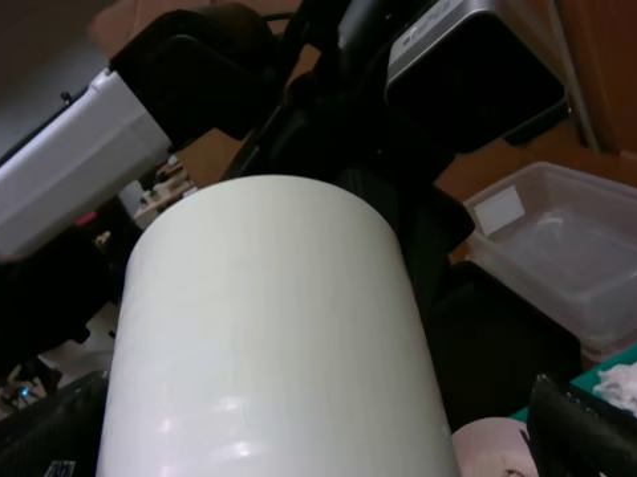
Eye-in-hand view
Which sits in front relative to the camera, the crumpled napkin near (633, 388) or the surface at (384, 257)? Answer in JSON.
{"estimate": "surface at (384, 257)"}
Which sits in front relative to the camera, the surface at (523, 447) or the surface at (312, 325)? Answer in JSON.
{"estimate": "surface at (312, 325)"}
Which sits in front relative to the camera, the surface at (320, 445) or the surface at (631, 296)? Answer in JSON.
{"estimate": "surface at (320, 445)"}
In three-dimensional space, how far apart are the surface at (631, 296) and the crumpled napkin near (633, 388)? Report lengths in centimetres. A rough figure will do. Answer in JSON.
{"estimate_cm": 10}
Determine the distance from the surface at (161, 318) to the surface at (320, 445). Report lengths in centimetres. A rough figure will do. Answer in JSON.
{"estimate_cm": 4}
